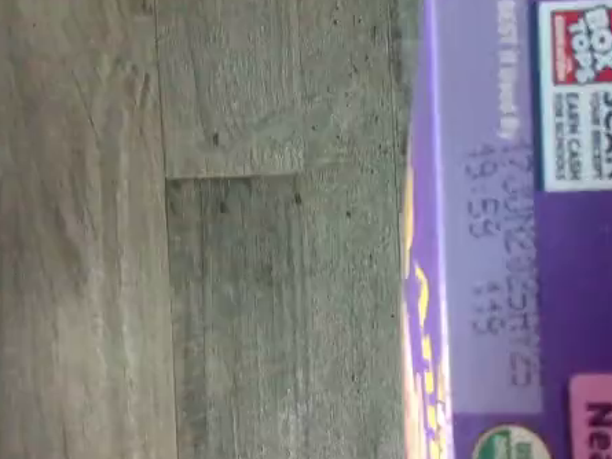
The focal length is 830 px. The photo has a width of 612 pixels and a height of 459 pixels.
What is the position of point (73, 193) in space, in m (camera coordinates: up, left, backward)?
(0.022, 0.139, -0.515)

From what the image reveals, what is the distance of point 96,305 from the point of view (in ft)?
1.676

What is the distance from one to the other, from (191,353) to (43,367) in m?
0.087

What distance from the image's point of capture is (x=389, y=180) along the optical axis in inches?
20.25

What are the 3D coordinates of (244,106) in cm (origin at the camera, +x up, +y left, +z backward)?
(7.5, 3.8, -51.7)

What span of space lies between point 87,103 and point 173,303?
131mm

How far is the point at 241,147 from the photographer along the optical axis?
51.5 cm

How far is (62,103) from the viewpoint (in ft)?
1.698

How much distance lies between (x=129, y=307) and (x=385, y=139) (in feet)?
0.613

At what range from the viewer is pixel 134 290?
51.1cm

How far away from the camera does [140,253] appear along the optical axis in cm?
51.2

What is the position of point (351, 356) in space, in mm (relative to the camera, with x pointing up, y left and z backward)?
(-79, -28, -509)

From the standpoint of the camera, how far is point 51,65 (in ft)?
1.702

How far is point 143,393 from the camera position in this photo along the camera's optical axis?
508 millimetres

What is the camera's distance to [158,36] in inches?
20.44

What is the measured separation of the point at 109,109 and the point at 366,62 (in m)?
0.159

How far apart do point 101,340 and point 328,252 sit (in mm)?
146

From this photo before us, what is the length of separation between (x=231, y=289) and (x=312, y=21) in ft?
0.566
